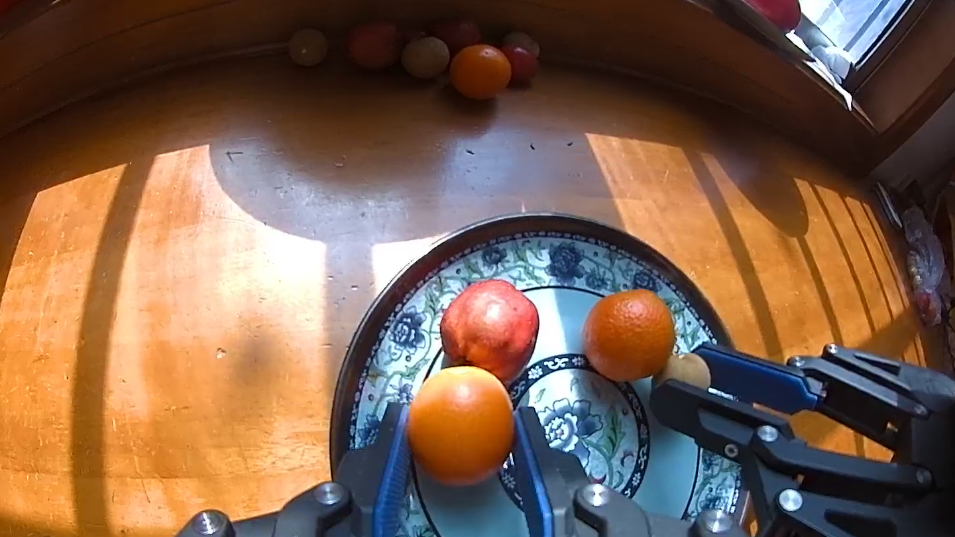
the smooth orange at x=460, y=426 width estimate - 3.0 cm
